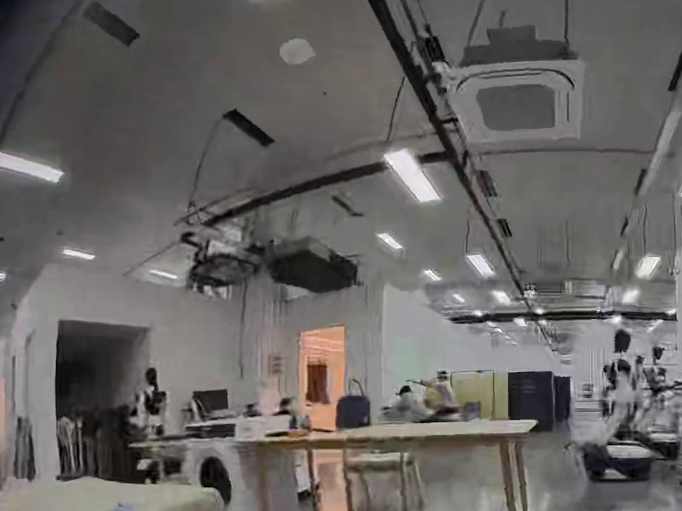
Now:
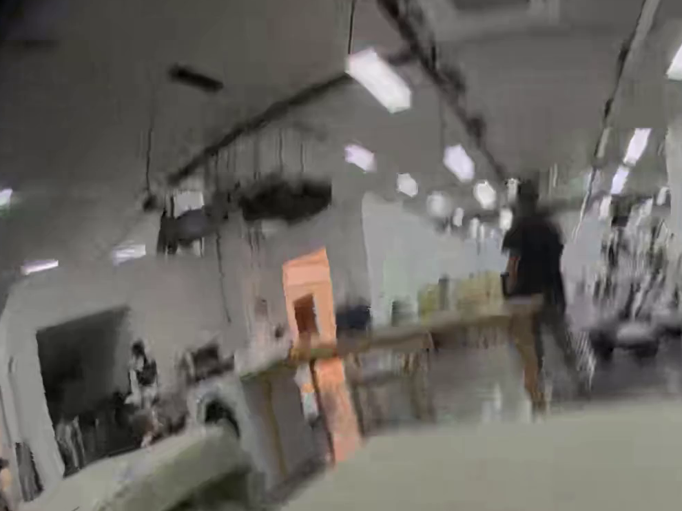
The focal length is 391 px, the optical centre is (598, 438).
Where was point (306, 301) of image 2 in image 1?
[320, 368]
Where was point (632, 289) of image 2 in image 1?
[630, 408]
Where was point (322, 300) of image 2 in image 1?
[334, 372]
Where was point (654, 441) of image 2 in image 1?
out of view
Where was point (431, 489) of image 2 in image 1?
out of view
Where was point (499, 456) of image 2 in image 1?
out of view
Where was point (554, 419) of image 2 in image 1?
out of view
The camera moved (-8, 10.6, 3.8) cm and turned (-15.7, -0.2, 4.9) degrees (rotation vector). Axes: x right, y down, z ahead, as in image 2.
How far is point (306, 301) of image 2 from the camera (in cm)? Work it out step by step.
In image 1: (320, 368)
Lens distortion: too large to triangulate
Estimated depth ≈ 561.1 cm
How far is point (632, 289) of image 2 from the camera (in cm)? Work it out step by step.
In image 1: (630, 408)
Lens distortion: too large to triangulate
Estimated depth ≈ 370.2 cm
